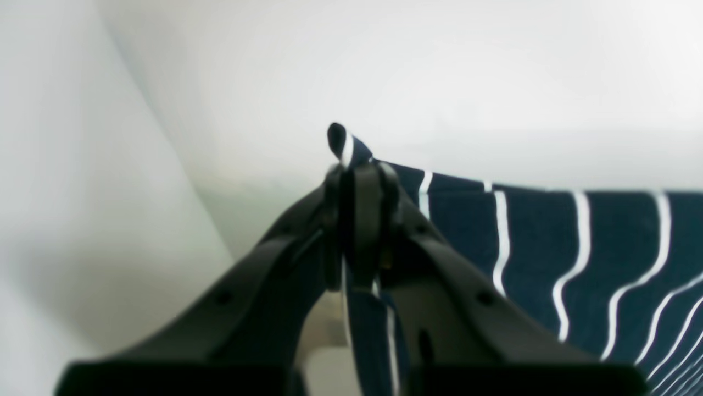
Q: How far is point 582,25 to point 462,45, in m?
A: ~0.120 m
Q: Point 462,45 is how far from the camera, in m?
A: ~0.316 m
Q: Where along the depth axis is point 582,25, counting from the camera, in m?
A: ~0.301 m
